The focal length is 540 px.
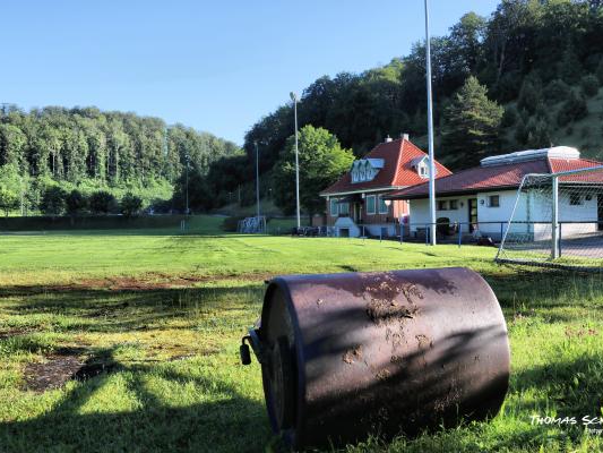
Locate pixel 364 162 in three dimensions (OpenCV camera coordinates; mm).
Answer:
(5663, -5709, 48052)

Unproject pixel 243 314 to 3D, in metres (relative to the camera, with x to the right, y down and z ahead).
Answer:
(-0.87, 1.33, 8.18)

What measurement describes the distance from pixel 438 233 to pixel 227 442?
31.9 m

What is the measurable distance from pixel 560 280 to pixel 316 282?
360 inches

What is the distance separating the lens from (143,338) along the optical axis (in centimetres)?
683

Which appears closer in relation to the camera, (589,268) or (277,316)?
(277,316)

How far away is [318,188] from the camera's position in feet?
186

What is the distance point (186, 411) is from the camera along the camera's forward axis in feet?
13.1

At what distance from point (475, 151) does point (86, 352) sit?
6087 centimetres

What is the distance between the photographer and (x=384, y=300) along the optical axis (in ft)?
9.82

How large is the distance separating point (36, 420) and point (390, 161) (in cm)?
4529

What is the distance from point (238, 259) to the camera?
17059 mm

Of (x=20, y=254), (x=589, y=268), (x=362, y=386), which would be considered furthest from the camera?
(x=20, y=254)

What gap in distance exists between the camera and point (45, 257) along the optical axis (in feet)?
64.6

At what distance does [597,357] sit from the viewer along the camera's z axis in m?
4.10

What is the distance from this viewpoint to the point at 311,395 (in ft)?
9.03

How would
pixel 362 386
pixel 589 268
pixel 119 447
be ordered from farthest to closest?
pixel 589 268
pixel 119 447
pixel 362 386

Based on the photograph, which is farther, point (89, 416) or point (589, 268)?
point (589, 268)

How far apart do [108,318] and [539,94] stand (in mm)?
76434

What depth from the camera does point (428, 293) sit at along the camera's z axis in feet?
10.3

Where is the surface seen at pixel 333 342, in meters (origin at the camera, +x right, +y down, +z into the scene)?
(0.17, 0.60, 2.81)

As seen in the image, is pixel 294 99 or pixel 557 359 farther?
pixel 294 99

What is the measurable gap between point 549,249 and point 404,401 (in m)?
17.5
